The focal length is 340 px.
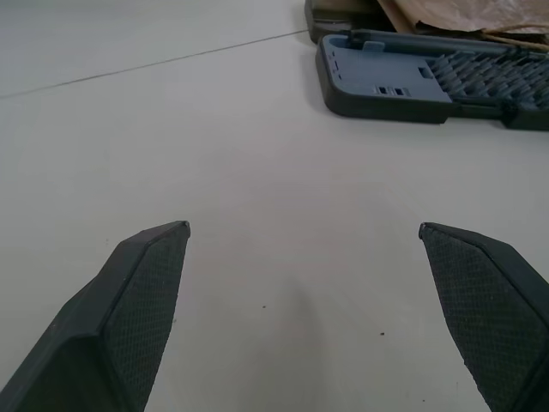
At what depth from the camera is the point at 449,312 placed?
0.281ft

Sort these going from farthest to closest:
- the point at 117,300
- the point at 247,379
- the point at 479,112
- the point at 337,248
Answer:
1. the point at 479,112
2. the point at 337,248
3. the point at 247,379
4. the point at 117,300

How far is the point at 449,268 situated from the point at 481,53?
9.06 inches

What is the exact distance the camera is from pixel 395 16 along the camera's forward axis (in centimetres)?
27.6

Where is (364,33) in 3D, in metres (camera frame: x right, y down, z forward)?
(0.064, -0.124, 0.240)

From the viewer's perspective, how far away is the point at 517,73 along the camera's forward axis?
238 millimetres

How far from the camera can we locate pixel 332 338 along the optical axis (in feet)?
0.416

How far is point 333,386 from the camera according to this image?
116 mm

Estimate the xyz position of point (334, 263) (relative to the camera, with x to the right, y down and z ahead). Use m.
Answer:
(0.026, 0.024, 0.147)

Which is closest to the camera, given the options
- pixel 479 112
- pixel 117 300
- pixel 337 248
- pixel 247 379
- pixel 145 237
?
pixel 117 300

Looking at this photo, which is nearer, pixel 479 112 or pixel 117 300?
pixel 117 300

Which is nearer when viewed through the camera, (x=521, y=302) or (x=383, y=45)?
(x=521, y=302)

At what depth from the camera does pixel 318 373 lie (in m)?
0.118

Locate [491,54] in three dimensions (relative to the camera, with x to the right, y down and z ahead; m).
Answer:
(0.159, -0.112, 0.246)

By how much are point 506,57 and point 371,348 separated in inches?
9.60

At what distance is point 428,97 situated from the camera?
21.2 centimetres

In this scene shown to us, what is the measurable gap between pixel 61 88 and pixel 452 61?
0.866 feet

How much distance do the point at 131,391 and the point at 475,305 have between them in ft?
0.240

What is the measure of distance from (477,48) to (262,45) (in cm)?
15.9

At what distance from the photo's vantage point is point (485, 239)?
3.11 inches

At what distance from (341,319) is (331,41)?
0.204m

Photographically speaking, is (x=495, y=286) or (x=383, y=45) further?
(x=383, y=45)

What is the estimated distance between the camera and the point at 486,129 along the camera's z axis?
8.85 inches
